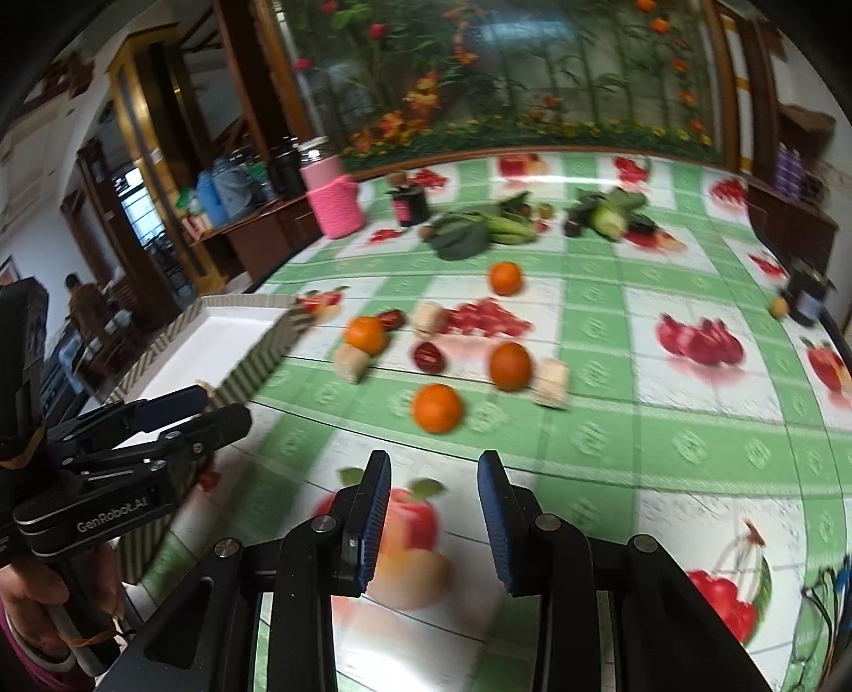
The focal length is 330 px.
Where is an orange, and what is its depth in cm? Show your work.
Location: (436, 407)
Opposite edges: (419, 390), (455, 426)
Apparent span = sqrt((455 - 419)**2 + (426 - 390)**2) = 51 px
Physical span ~ 3.1 cm
Depth = focal length * physical span / apparent span = 330 * 3.1 / 51 = 20.1 cm
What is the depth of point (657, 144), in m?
0.773
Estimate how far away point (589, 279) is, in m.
0.282
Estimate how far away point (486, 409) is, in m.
0.209
